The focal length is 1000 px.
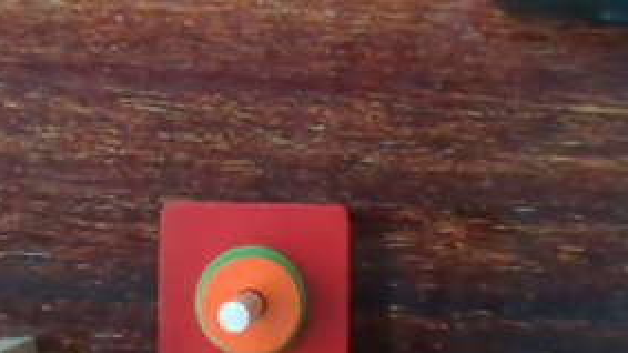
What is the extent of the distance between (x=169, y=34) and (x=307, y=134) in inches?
2.18

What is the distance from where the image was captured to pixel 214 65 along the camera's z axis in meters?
0.326

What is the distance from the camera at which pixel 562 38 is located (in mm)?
323

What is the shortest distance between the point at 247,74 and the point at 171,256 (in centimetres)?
6.4

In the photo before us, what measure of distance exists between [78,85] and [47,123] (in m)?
0.016

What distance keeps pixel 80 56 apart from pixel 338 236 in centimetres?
10.3

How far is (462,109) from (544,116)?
2.6cm

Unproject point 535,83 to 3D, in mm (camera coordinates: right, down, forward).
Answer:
(70, -29, 323)

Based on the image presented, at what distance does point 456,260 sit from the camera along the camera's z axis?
32.0cm

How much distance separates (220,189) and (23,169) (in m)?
0.065

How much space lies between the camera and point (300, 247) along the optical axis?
30.8 centimetres

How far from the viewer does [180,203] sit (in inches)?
12.34

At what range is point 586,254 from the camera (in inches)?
12.56

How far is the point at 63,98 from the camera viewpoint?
327 millimetres

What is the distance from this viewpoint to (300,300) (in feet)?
0.966

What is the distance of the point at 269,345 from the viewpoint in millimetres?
292

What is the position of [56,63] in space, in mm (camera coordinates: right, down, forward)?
(-84, -37, 327)

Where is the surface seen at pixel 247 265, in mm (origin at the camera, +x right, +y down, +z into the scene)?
(-20, 26, 297)
